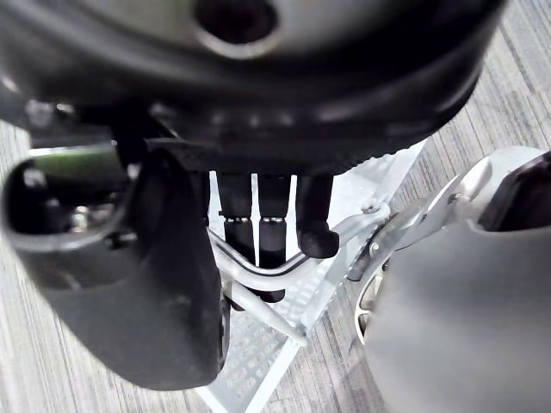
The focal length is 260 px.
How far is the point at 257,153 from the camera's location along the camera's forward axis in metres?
0.063

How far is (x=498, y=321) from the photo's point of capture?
0.416ft

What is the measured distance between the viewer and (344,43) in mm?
45

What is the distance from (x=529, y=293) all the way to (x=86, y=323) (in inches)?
6.77

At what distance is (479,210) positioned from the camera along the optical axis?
0.174 meters

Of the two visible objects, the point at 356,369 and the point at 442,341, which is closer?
the point at 442,341

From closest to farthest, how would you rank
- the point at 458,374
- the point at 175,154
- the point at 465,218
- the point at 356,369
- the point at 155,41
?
the point at 155,41, the point at 175,154, the point at 458,374, the point at 465,218, the point at 356,369

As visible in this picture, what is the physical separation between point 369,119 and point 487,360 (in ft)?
0.457

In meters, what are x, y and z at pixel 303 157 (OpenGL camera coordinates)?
(0.006, 0.014, -0.068)

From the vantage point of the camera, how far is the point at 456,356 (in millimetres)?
137

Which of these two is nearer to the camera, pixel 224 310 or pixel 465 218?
pixel 224 310

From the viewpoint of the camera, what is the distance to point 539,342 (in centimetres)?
11.0

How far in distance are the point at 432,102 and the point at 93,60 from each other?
0.211 ft

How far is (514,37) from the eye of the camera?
1.735 ft

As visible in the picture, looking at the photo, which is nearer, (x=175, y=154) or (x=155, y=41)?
(x=155, y=41)

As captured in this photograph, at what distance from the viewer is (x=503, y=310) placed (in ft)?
0.419

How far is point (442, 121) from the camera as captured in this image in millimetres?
66

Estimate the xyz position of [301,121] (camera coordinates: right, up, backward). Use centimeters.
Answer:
(0.4, 1.8, -5.4)

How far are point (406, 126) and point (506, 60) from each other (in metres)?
0.710

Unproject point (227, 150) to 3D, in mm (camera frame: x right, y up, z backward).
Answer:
(-12, 14, -60)

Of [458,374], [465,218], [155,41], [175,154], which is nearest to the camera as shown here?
[155,41]

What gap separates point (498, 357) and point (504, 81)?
0.642m

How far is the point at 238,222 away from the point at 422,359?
0.139 m
